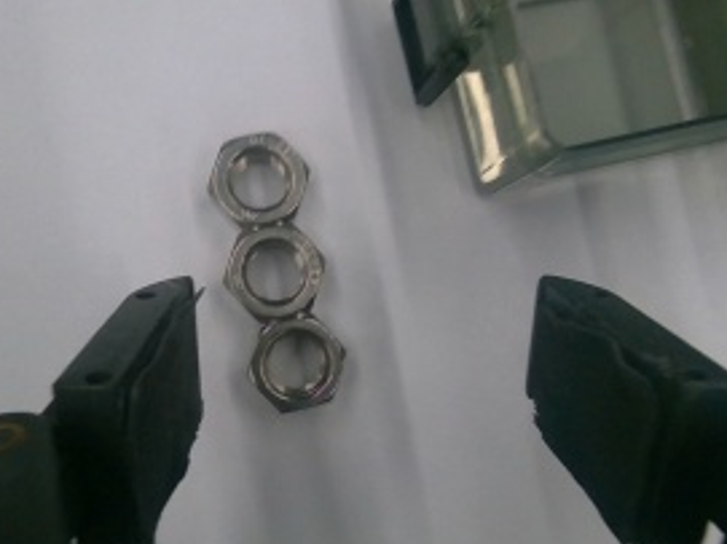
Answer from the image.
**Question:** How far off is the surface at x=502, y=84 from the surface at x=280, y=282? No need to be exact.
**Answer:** 3 in.

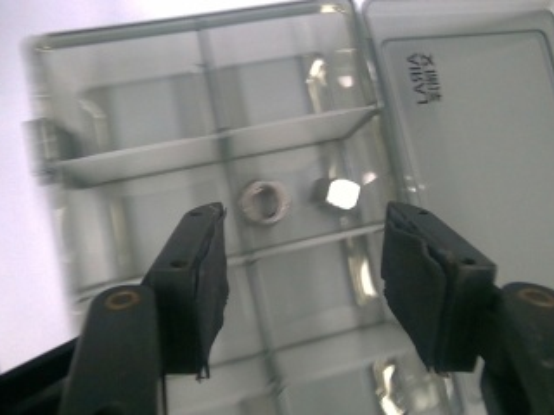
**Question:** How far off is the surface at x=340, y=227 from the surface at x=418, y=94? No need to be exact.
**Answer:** 3 in.

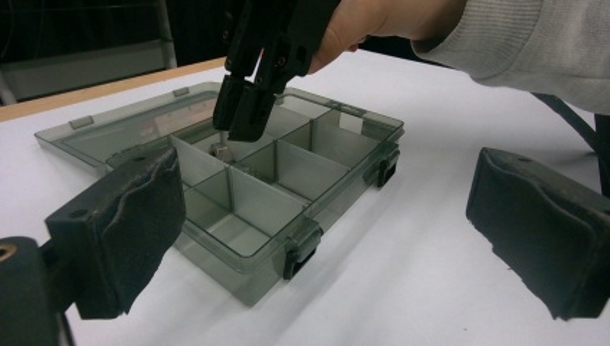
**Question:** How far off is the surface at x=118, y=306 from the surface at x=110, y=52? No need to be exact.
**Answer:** 63 in.

